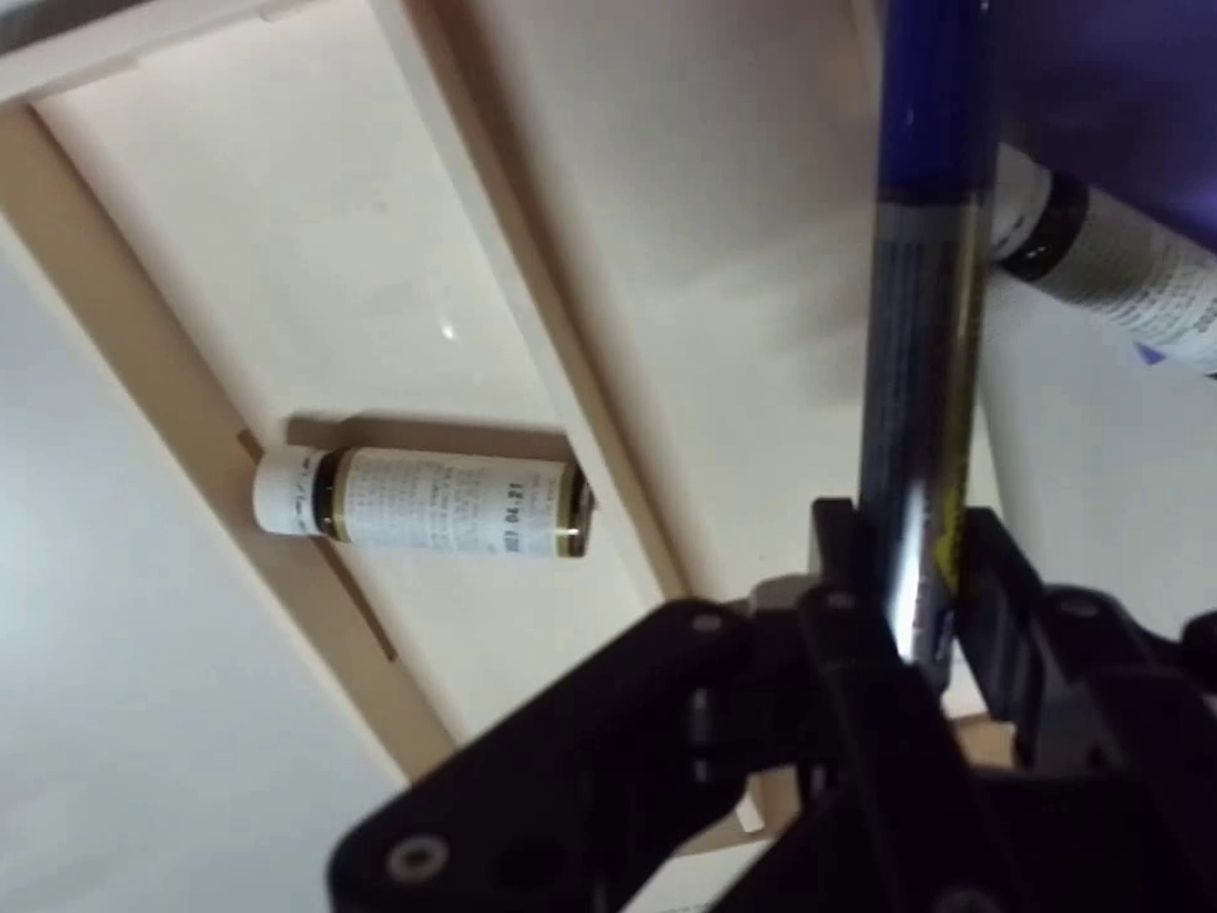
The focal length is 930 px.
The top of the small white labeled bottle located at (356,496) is 2.4 centimeters above the table.
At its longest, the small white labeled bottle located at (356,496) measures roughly 7.9 centimeters.
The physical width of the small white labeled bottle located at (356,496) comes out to 2.3 centimeters.
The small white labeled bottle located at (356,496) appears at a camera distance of 22.1 centimeters.
